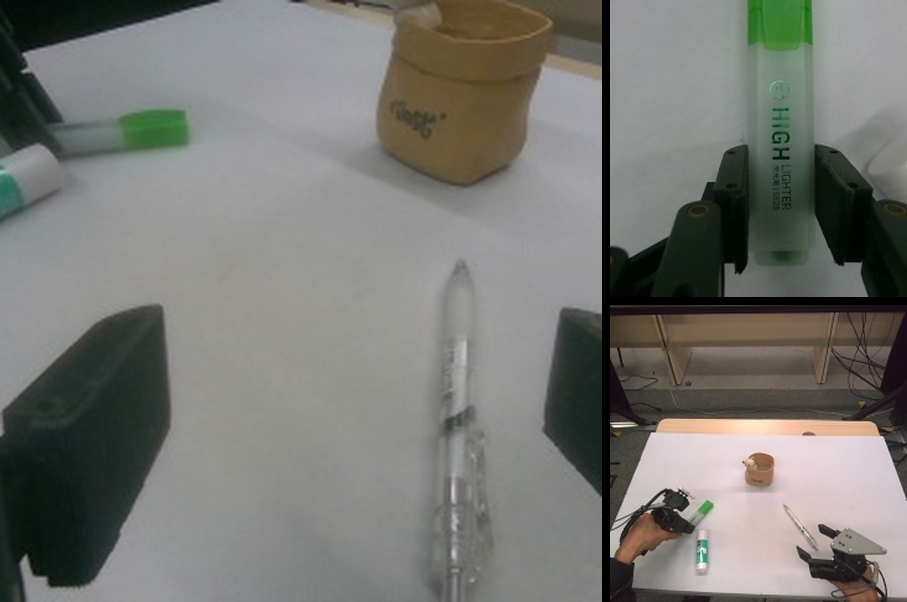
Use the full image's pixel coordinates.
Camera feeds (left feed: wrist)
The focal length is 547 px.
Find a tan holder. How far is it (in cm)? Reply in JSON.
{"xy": [460, 86], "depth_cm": 26.9}
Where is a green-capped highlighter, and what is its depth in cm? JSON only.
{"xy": [116, 128], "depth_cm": 33.5}
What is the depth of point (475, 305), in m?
0.234
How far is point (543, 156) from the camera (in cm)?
33.1
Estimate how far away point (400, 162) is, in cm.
32.8
